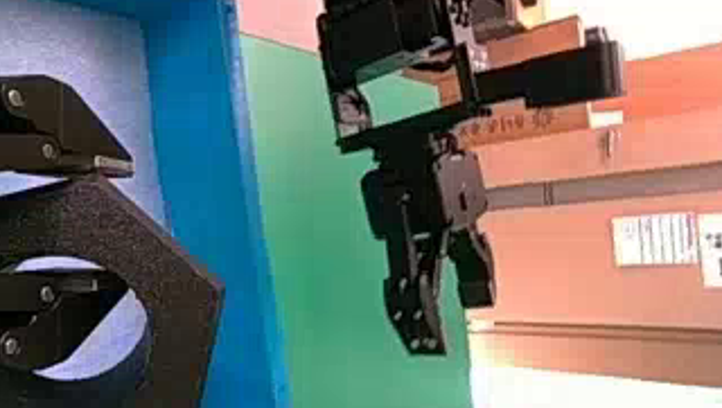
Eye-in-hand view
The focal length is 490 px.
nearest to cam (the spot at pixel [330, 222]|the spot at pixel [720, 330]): the spot at pixel [330, 222]
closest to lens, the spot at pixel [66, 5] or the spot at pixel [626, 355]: the spot at pixel [66, 5]
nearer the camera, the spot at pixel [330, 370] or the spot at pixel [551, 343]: the spot at pixel [330, 370]
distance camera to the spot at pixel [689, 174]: 222 cm
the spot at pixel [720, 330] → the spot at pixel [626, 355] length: 36 cm
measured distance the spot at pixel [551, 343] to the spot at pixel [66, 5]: 245 cm
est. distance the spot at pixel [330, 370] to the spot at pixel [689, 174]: 219 cm
